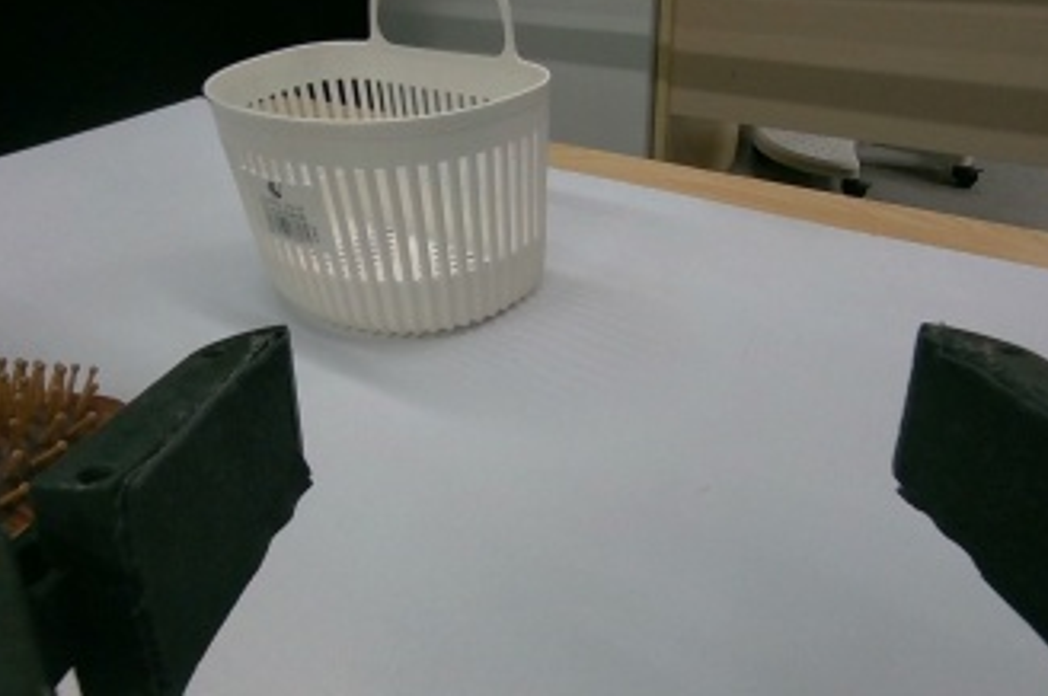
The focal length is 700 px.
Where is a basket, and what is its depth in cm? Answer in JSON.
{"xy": [388, 135], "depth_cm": 25.2}
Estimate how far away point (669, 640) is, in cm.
18.4
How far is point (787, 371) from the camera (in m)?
0.279
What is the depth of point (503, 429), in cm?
25.6
